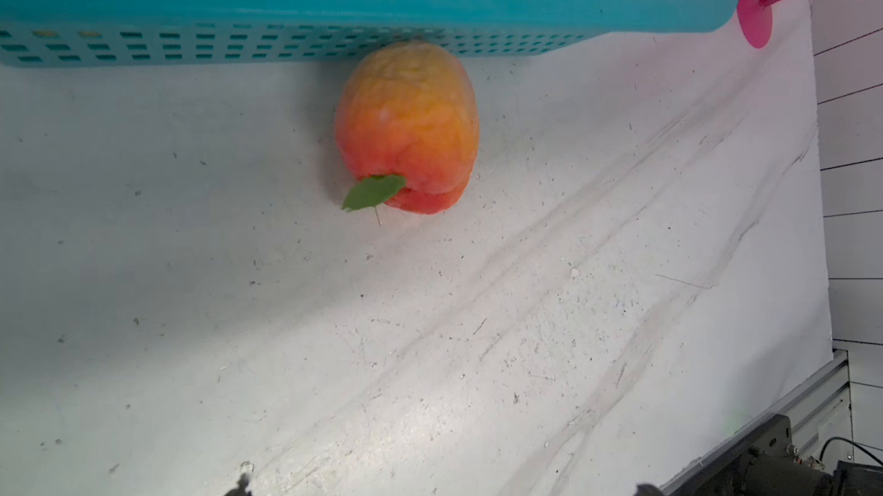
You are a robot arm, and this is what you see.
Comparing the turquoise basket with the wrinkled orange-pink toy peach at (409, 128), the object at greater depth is the wrinkled orange-pink toy peach.
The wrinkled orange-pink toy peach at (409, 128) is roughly 5.9 cm across.
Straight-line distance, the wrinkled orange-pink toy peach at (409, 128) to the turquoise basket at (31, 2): 10.5 cm.
